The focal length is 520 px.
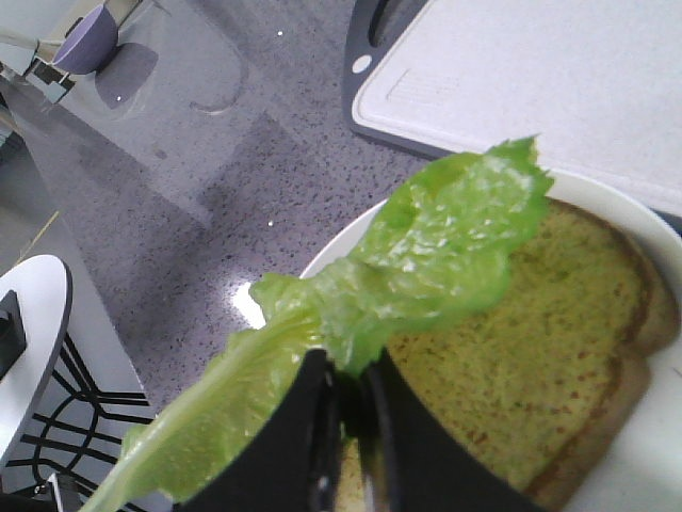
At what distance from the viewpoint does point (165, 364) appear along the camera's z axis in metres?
0.329

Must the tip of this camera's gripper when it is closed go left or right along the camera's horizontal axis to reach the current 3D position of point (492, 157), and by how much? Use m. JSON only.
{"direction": "right", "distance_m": 0.033}

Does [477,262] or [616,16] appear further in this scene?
[616,16]

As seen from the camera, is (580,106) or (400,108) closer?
(580,106)

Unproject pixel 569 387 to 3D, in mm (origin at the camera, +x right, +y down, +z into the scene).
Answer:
(68, 42, 155)

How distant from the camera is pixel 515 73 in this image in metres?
0.270

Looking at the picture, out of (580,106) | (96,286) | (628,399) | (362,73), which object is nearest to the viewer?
(628,399)

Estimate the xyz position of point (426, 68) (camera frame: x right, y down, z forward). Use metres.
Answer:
(0.053, -0.105, 0.316)

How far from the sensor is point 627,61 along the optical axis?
23.1 cm

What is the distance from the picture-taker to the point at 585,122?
0.226 meters

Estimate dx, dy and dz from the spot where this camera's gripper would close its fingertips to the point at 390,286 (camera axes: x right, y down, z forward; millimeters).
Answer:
(10, -22, 9)

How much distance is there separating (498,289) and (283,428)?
0.059 metres

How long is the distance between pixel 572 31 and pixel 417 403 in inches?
9.44

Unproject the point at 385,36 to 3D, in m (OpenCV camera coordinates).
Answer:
(0.034, -0.146, 0.372)

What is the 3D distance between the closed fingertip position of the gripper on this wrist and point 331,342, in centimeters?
1.1

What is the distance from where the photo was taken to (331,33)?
17.09 inches

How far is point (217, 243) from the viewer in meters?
0.369

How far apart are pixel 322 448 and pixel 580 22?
0.858 ft

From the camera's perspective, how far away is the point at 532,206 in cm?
11.5

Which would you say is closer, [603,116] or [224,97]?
[603,116]

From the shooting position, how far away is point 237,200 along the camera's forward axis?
384 millimetres

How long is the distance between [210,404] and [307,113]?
0.286 meters

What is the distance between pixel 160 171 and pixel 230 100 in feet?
0.310

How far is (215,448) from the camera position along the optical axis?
13.7cm

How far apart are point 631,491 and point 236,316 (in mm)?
220

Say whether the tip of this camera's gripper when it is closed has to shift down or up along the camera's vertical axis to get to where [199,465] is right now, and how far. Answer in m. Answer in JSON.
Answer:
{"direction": "down", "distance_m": 0.025}

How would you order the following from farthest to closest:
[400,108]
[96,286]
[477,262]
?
[96,286], [400,108], [477,262]
